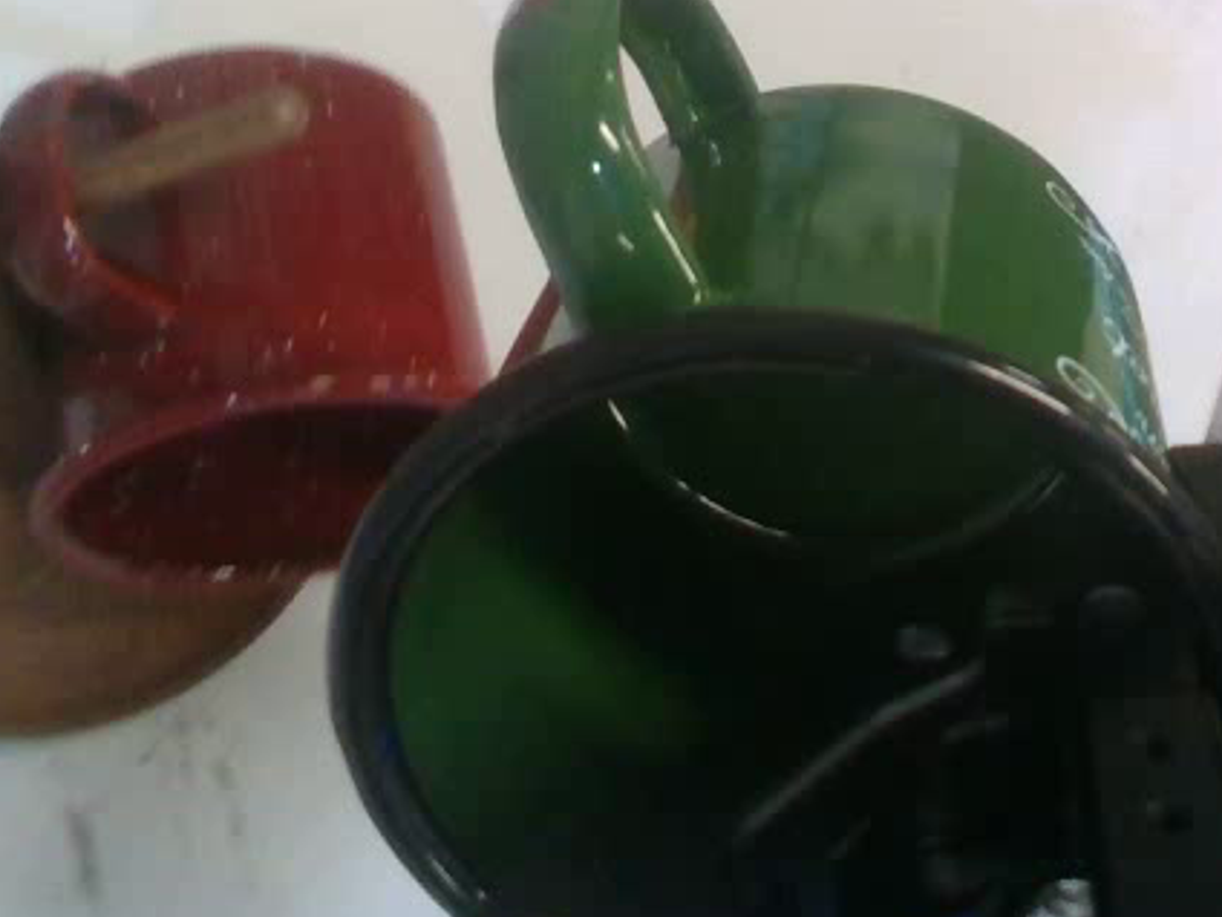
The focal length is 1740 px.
Compute the real length of the red mug at column 275, row 324. In cm, please.
12.1cm.
Please work out how wide the red mug at column 275, row 324 is. In cm, please.
8.0cm.
What is the depth value of the red mug at column 275, row 324 (cm)?
33.1cm.
